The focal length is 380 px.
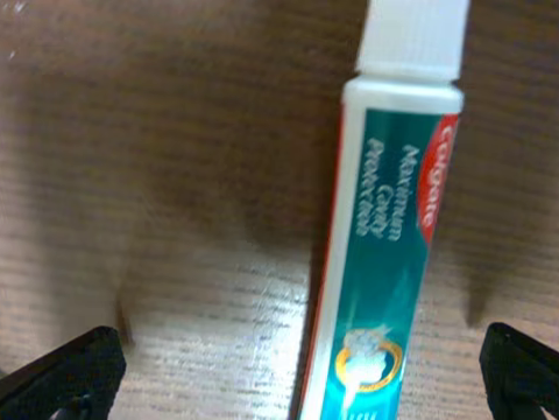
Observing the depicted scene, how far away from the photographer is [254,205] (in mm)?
91

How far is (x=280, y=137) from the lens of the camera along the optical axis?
0.282 ft

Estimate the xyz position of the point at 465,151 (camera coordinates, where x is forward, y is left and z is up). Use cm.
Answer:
(8.7, -4.4, 1.4)

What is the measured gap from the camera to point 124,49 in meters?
0.081

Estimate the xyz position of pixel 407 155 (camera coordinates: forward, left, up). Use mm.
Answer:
(67, -23, 10)

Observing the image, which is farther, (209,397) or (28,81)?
(209,397)

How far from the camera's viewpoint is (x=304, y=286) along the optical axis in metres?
0.097

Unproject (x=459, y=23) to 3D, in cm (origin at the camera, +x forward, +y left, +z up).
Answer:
(6.2, -3.0, 3.1)

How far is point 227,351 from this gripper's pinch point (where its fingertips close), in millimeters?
19

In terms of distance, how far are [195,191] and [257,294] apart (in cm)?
3.1

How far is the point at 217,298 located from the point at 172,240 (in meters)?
0.019

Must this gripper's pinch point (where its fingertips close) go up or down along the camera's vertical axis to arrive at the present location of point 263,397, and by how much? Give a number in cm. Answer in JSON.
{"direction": "down", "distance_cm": 1.9}

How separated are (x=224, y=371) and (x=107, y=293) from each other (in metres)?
0.038

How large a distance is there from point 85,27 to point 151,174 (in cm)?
3.3

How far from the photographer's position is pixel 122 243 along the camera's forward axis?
0.094 metres

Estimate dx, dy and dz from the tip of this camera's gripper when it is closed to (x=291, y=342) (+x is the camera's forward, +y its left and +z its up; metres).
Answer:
(0.007, -0.001, -0.002)

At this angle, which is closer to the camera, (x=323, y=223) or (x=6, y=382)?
(x=6, y=382)

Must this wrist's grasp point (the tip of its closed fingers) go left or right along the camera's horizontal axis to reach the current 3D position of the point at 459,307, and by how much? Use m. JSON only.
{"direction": "right", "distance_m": 0.046}

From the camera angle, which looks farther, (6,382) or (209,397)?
(209,397)

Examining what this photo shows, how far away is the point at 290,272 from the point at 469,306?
50 millimetres

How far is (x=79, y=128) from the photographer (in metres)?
0.086

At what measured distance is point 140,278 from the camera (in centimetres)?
9.7

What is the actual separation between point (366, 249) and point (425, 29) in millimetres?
40

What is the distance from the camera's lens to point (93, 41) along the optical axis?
8.1 centimetres

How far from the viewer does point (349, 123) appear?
0.223 ft
